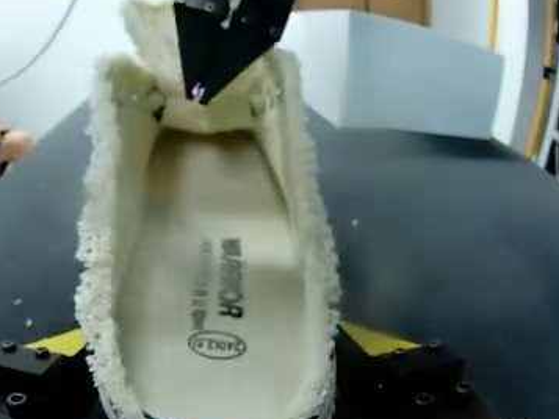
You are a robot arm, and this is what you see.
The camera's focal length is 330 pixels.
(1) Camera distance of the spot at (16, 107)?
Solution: approx. 49.1in
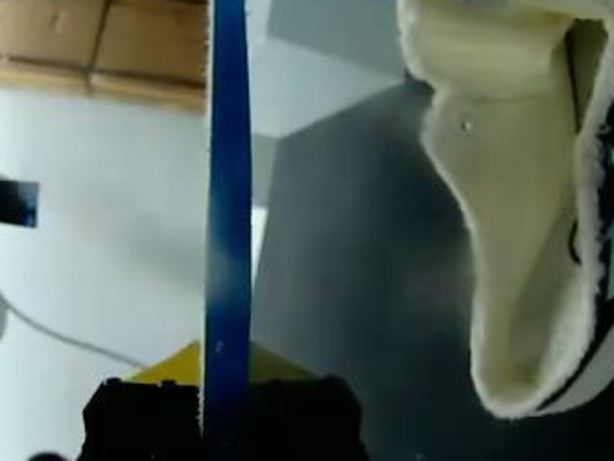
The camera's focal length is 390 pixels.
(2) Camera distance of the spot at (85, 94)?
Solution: approx. 49.0in
